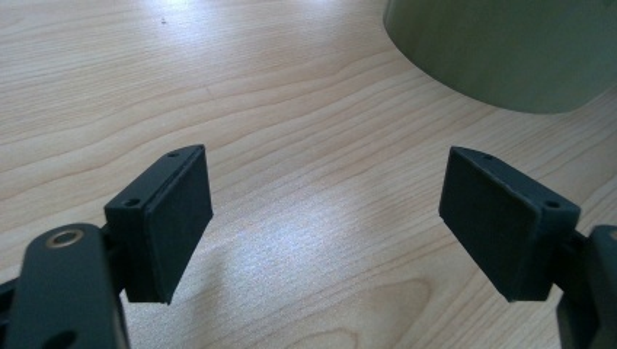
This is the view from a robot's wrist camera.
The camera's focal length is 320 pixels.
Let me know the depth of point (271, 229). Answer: 13.0 cm.
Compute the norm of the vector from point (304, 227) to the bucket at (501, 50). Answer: 14.2 cm.
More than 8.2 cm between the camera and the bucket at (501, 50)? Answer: Yes.
